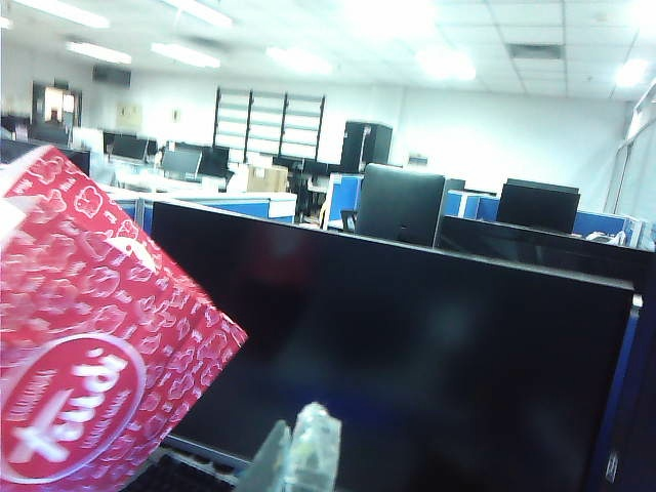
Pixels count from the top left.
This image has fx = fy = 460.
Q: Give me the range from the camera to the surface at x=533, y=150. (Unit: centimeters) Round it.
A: I'd estimate 597 cm.
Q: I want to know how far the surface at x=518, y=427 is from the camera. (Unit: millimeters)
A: The surface at x=518, y=427 sits about 558 mm away.
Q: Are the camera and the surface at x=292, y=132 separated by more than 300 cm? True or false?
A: true
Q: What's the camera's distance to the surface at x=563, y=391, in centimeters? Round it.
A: 54 cm.
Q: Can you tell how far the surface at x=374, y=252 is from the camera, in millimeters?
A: I'd estimate 581 mm.
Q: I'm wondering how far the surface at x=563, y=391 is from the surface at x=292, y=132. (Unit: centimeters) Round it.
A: ~645 cm
